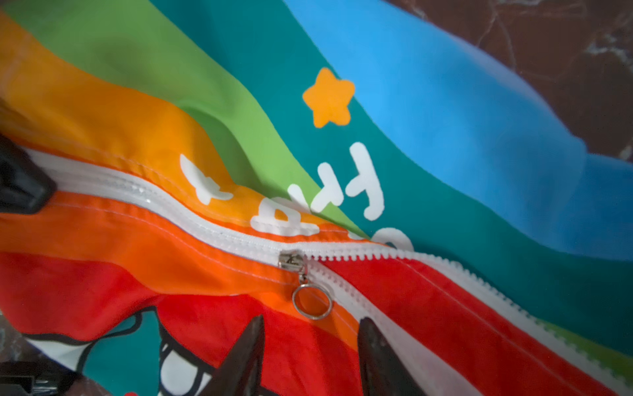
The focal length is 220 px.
[INFO] depth at pixel [242, 195] (inches): 5
[INFO] pixel [326, 290] ↔ pixel [101, 314] distance (inches): 5
[INFO] pixel [101, 314] z-depth (inches): 5
[INFO] pixel [437, 281] to pixel [275, 203] straight line (inches): 4
[INFO] range to pixel [275, 203] (inches): 5
[INFO] pixel [437, 281] camera distance (inches): 4
[INFO] camera depth of pixel [548, 72] (inches): 4
